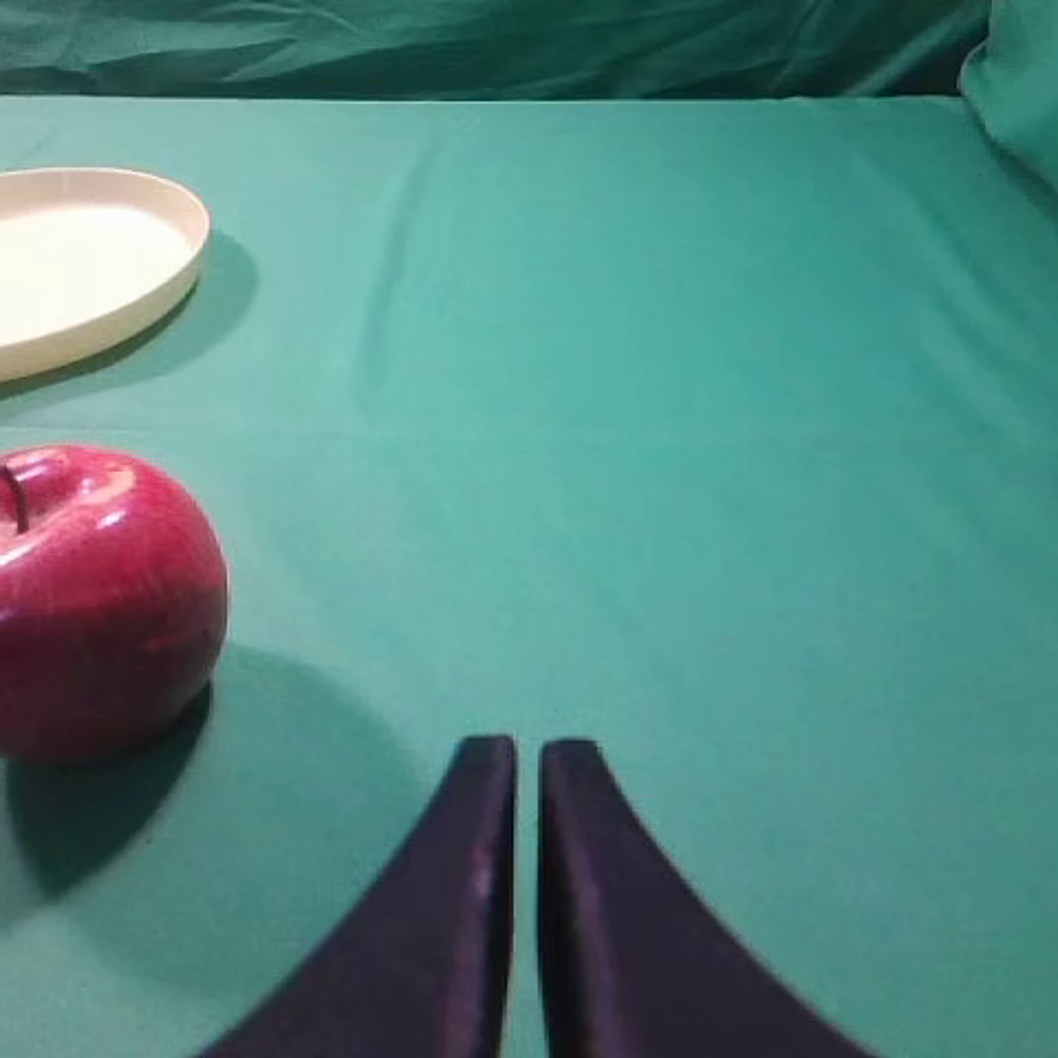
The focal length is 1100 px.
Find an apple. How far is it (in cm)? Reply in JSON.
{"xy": [49, 598], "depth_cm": 24.3}
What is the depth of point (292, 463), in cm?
38.7
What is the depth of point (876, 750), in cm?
28.2
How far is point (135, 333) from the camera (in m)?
0.455
